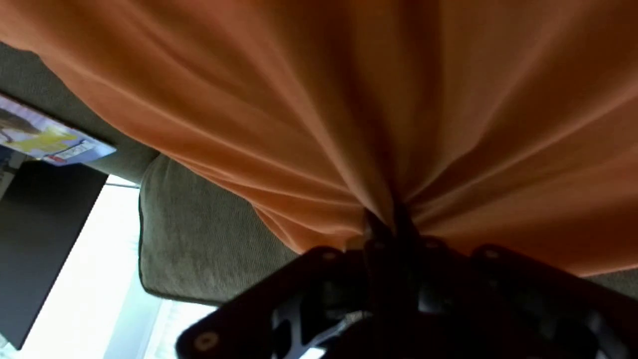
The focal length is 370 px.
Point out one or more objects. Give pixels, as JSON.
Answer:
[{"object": "orange fabric", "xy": [448, 109]}]

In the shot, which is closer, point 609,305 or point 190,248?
point 609,305

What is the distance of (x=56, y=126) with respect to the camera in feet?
1.482

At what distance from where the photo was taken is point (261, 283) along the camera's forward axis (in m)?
0.105

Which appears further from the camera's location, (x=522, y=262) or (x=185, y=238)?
(x=185, y=238)

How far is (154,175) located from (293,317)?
476 mm

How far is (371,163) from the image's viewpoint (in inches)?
5.27

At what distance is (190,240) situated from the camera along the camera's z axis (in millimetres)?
453

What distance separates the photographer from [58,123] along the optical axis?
1.456ft

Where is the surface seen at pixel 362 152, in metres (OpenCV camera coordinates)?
(0.015, -0.010, 0.131)

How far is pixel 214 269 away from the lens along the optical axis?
0.434 m

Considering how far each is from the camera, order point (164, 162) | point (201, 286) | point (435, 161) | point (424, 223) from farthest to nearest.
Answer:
1. point (164, 162)
2. point (201, 286)
3. point (424, 223)
4. point (435, 161)

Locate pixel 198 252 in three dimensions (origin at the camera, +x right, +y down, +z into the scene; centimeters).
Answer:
(-14.9, 8.6, 44.5)

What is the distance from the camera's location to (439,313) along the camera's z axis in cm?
9.8

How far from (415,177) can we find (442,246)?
0.028 meters

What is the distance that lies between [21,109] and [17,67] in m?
0.055

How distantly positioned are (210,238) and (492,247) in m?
0.373

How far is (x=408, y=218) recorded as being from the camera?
0.150m
